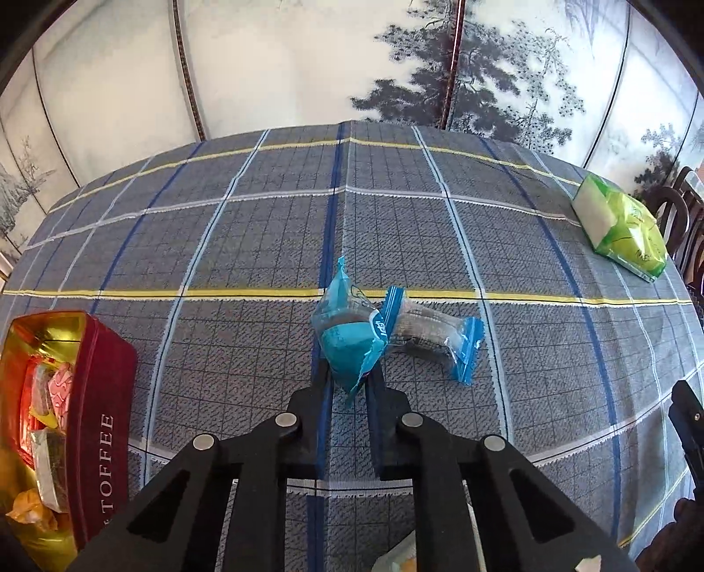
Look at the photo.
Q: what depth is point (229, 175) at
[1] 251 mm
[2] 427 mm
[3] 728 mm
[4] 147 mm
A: [1] 251 mm
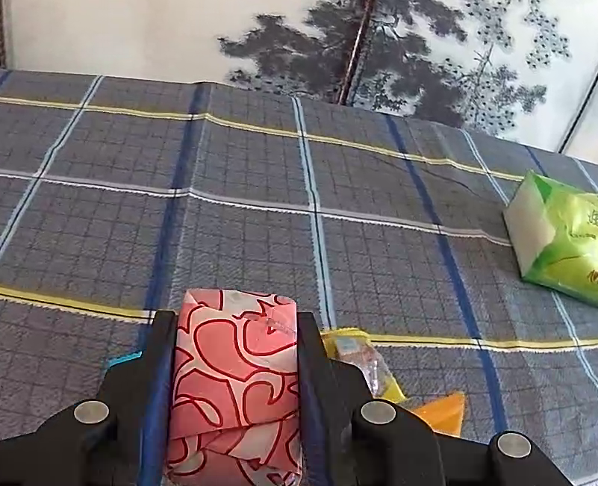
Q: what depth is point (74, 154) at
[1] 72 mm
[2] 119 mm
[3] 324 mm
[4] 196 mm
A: [3] 324 mm
